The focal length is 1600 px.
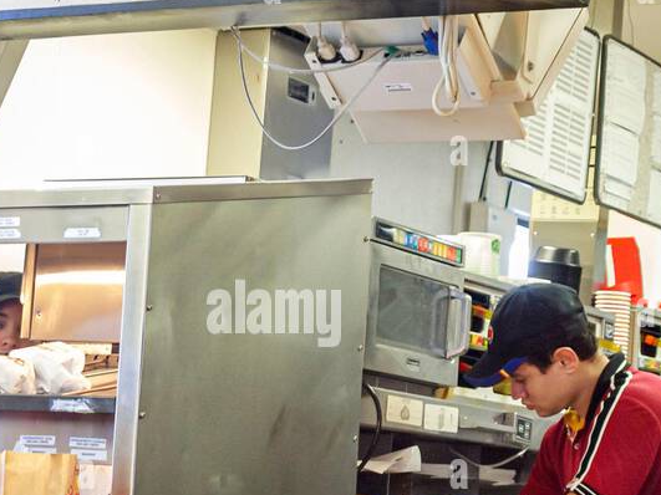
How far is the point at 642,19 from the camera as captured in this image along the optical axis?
23.7 ft

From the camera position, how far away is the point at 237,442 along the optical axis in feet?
9.98

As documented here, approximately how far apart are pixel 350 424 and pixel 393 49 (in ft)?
2.97

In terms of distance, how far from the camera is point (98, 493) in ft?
11.3

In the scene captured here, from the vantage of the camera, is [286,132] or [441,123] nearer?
[441,123]

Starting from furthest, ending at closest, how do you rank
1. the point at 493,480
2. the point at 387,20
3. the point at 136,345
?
the point at 493,480
the point at 387,20
the point at 136,345

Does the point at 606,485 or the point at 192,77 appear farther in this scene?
the point at 192,77

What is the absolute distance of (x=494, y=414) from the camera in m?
4.62

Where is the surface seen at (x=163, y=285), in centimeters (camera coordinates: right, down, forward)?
(-30, 7, 290)

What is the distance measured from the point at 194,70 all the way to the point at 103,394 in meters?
3.14

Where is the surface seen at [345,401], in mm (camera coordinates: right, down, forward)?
(31, 315, 3272)

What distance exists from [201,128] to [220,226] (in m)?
2.96

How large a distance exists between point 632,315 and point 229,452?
361 centimetres

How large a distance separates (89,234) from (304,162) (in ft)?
9.44

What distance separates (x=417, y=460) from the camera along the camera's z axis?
411 cm

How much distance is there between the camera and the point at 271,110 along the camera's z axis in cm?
571

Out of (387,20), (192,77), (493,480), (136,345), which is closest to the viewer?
(136,345)

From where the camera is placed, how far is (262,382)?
3.12 meters

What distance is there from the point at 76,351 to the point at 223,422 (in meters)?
0.40

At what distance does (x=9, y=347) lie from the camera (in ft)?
13.3

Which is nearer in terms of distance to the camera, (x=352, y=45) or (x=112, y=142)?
(x=352, y=45)

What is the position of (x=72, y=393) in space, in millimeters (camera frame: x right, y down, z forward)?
(-489, 277, 3017)

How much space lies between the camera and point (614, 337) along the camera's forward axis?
6.24 m
